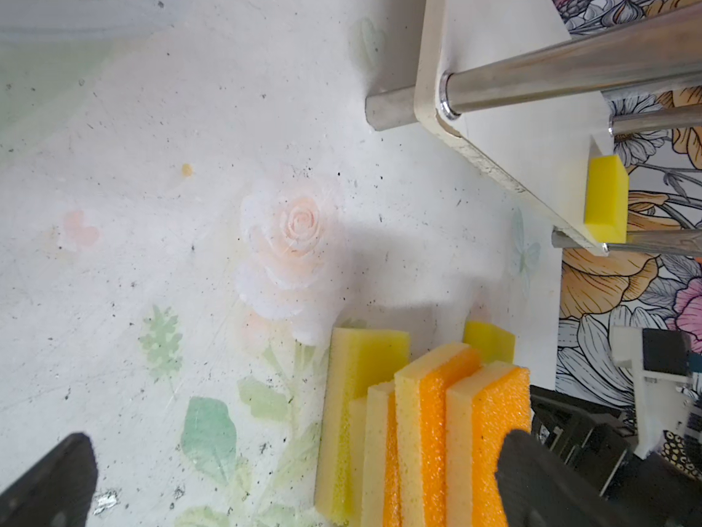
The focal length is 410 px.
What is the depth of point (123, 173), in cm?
19.6
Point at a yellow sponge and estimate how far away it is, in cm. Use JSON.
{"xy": [607, 187], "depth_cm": 50.6}
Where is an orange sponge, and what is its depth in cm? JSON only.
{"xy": [488, 402], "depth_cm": 21.6}
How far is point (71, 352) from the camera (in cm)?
18.0
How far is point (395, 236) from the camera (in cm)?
34.8
